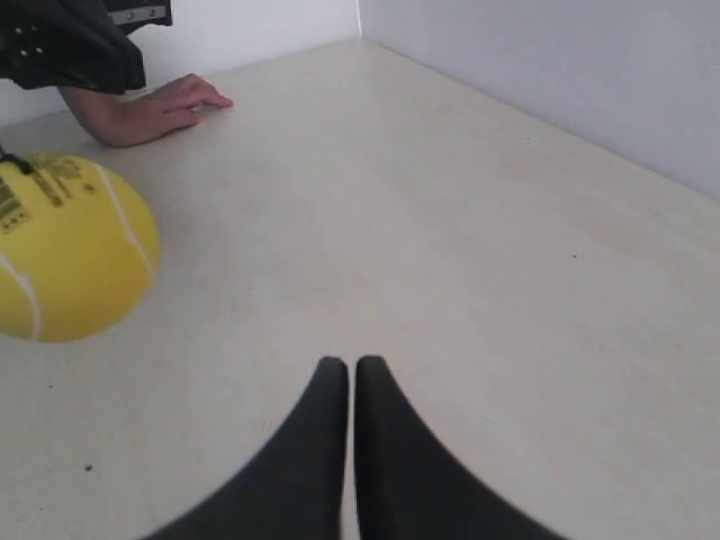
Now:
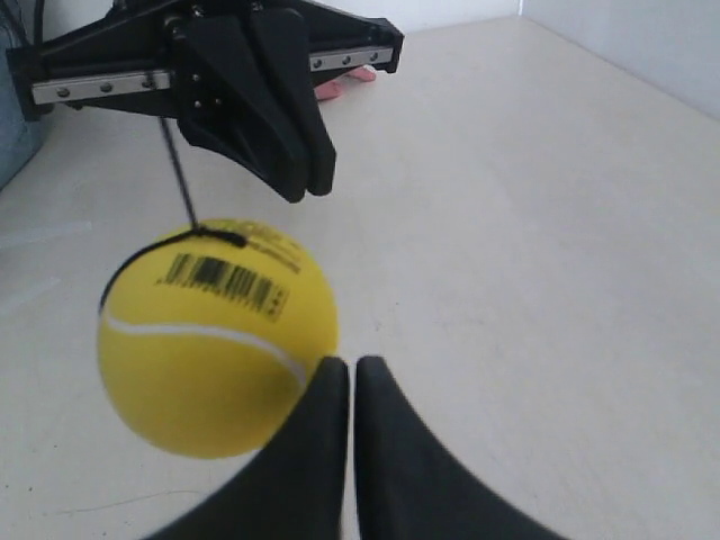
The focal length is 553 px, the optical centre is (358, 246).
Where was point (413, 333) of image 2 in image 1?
[265, 307]
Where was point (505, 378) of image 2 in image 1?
[339, 327]
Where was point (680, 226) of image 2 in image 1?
[479, 192]
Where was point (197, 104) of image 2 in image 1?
moved
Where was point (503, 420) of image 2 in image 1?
hidden
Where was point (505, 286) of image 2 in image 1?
[342, 258]
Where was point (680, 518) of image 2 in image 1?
[465, 399]
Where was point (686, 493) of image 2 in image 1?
[470, 381]
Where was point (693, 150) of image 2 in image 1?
[494, 131]
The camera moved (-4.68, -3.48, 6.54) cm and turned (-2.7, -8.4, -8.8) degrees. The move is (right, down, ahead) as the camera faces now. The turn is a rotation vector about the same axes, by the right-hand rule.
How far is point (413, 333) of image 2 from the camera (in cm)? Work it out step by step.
Match in image 1: (265, 307)
Lens distortion: small
Corrected for the turn = (265, 307) rotated by (2.7, 8.4, 8.8) degrees = (341, 272)
Disparity in x = 341 - 413 = -72 px
Pixels from centre = 341 - 358 = -17 px
Depth = (focal length * move right - pixels from centre * move ahead) / disparity = (553 * (-4.68) - (-17) * 6.54) / (-72) = (-2588.04 - (-111.18)) / (-72) = -2476.86 / (-72) = 34.4 cm
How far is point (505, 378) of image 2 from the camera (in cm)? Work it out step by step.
Match in image 1: (339, 327)
Lens distortion: small
Corrected for the turn = (339, 327) rotated by (2.7, 8.4, 8.8) degrees = (410, 303)
Disparity in x = 410 - 505 = -95 px
Pixels from centre = 410 - 358 = 52 px
Depth = (focal length * move right - pixels from centre * move ahead) / disparity = (553 * (-4.68) - 52 * 6.54) / (-95) = (-2588.04 - 340.08) / (-95) = -2928.12 / (-95) = 30.8 cm
